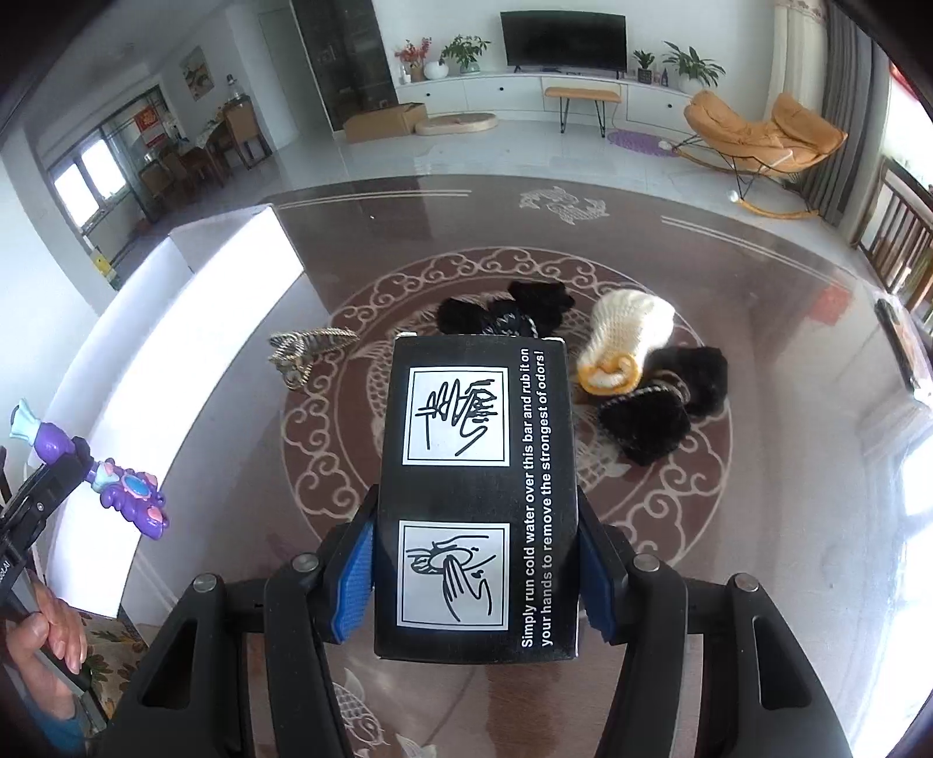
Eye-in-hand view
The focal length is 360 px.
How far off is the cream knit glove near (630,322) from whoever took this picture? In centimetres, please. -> Around 23 cm.
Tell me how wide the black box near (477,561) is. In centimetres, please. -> Around 6 cm.
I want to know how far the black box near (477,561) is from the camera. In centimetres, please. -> Around 9 cm.
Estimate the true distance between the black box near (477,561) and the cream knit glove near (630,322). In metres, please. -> Around 0.20 m.
